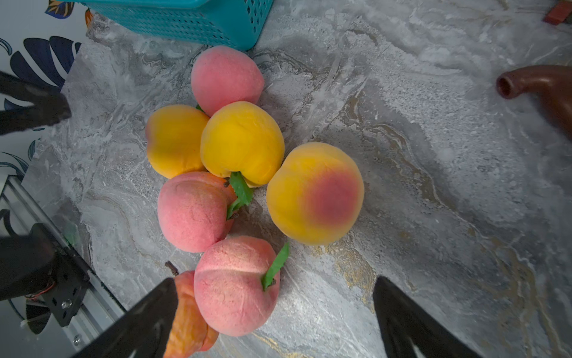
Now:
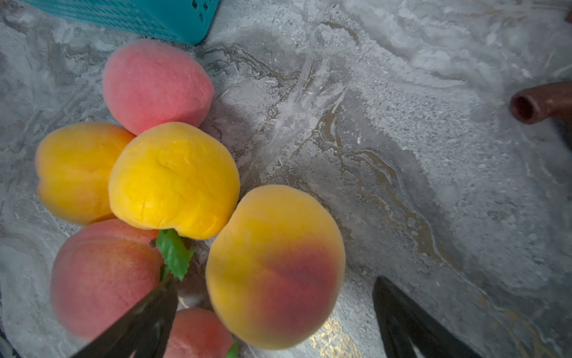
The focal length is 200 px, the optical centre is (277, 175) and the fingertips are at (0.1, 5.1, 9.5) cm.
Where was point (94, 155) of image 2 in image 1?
[186, 125]
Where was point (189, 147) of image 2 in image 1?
[255, 115]
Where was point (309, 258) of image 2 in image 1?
[341, 178]
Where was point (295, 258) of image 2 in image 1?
[331, 177]
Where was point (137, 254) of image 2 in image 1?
[214, 192]
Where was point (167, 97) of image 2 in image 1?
[236, 85]
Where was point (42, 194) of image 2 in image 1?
[149, 153]
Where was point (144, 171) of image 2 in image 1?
[229, 128]
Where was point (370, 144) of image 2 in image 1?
[385, 119]
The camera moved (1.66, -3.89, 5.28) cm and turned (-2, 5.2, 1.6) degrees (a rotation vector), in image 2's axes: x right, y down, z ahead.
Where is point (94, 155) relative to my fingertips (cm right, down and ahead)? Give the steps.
In image 1: (186, 125)
Lens distortion: small
Corrected for the turn = (186, 125) rotated by (2, -5.2, -1.6) degrees = (160, 118)
Parallax in x = 160 - 94 = 66 px
Pixels from centre = 160 - 277 = -117 px
Depth = (focal length * move right - pixels from centre * move ahead) / parallax = (200 * 1.66 - (-117) * 5.28) / 66 = (332 - (-617.76)) / 66 = 949.76 / 66 = 14.4 cm
Right of the camera = (x - centre x) * depth / focal length = (94 - 277) * 14.4 / 200 = -13.2 cm
Down from the camera = (y - centre y) * depth / focal length = (155 - 175) * 14.4 / 200 = -1.4 cm
Offset = (right, down, depth) - fingertips = (-13.2, -1.4, 14.4) - (0.1, 5.1, 9.5) = (-13.3, -6.5, 4.9) cm
Would the fingertips close on that exact spot? no
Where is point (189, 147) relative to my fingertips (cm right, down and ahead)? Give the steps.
In image 1: (255, 115)
Lens distortion: small
Corrected for the turn = (255, 115) rotated by (2, -5.2, -1.6) degrees = (234, 107)
Parallax in x = 234 - 189 = 45 px
Pixels from centre = 234 - 277 = -43 px
Depth = (focal length * move right - pixels from centre * move ahead) / parallax = (200 * 1.66 - (-43) * 5.28) / 45 = (332 - (-227.04)) / 45 = 559.04 / 45 = 12.4 cm
Right of the camera = (x - centre x) * depth / focal length = (189 - 277) * 12.4 / 200 = -5.5 cm
Down from the camera = (y - centre y) * depth / focal length = (147 - 175) * 12.4 / 200 = -1.7 cm
Offset = (right, down, depth) - fingertips = (-5.5, -1.7, 12.4) - (0.1, 5.1, 9.5) = (-5.6, -6.8, 2.9) cm
Would the fingertips close on that exact spot? no
